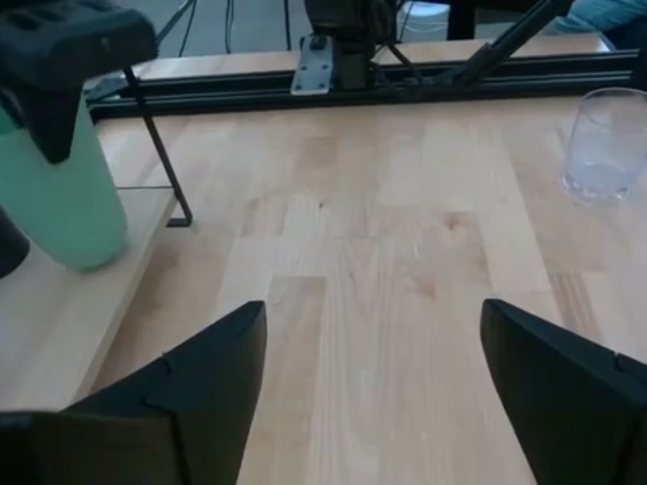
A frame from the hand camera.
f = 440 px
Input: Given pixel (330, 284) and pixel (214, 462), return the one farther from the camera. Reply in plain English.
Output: Pixel (330, 284) is more distant.
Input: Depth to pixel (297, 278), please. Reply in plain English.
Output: Its depth is about 38.7 cm.
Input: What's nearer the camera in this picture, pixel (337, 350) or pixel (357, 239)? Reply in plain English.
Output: That would be pixel (337, 350).
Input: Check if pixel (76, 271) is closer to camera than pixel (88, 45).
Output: no
